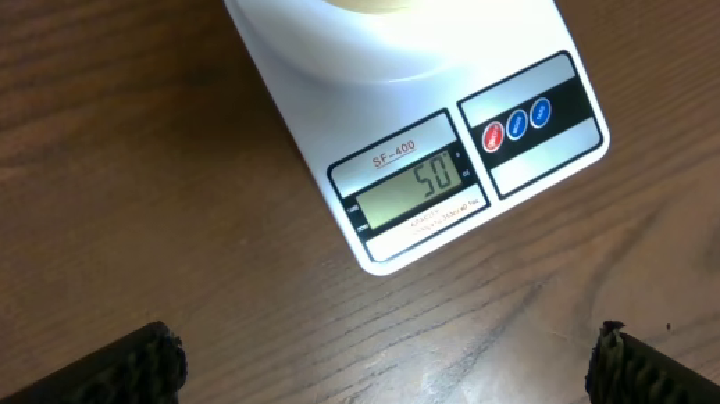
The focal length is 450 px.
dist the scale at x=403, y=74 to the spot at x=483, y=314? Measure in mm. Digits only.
134
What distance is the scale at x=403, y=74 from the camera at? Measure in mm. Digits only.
207
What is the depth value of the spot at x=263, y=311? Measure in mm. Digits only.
236
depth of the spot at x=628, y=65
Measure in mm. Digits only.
251
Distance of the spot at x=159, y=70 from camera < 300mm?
Yes.
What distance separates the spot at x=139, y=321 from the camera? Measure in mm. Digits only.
233
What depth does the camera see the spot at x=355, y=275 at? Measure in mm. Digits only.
240
